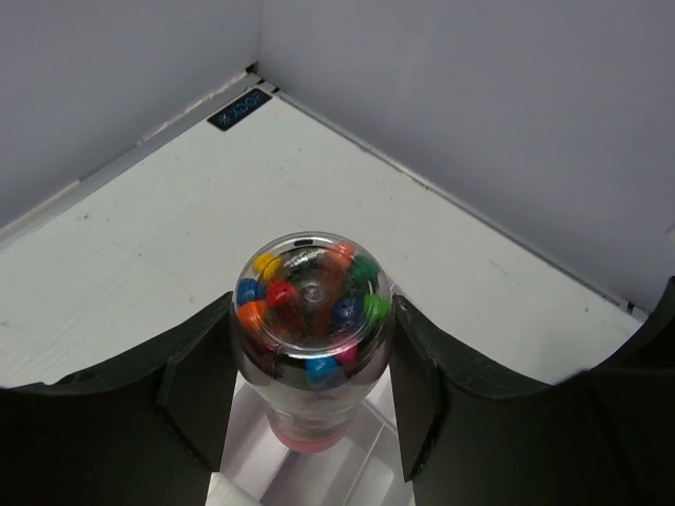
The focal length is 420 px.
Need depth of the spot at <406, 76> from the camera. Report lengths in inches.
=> 21.8 in
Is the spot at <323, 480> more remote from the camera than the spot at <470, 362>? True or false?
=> True
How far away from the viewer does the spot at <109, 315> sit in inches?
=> 15.9 in
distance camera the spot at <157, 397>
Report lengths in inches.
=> 3.1 in
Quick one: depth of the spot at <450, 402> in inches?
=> 2.7 in
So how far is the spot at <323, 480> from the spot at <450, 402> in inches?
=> 13.3 in
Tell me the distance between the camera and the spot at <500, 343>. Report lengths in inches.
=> 18.6 in
